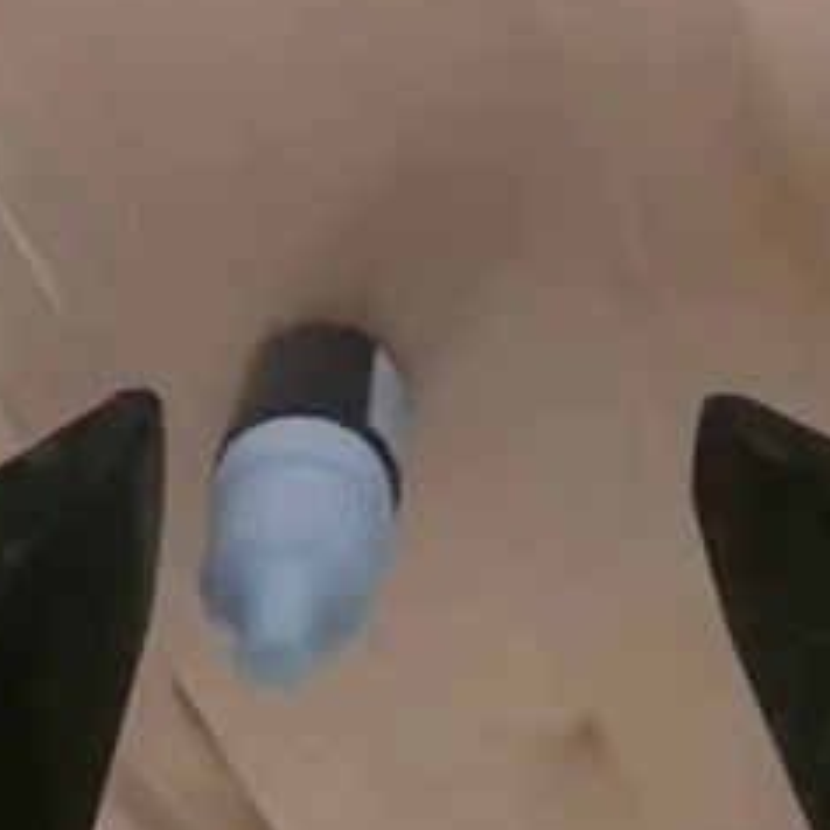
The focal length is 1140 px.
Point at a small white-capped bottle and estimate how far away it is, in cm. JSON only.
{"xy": [313, 446], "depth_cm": 10.0}
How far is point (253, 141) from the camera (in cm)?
11.2
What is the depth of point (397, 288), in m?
0.116
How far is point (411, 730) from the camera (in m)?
0.134
